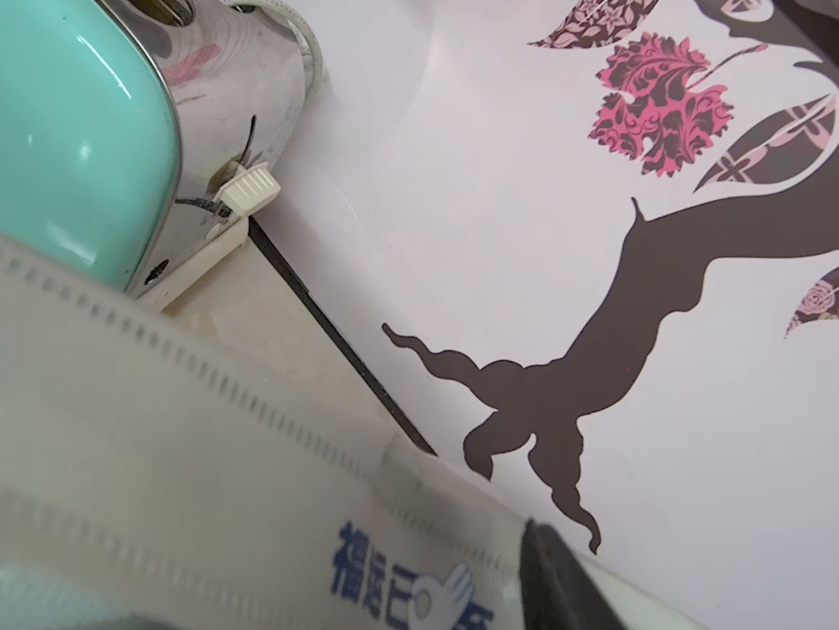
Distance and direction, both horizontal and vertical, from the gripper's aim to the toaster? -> Centering the claw on the toaster means moving it 15 cm left and 3 cm up.
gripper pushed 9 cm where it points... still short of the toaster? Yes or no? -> yes
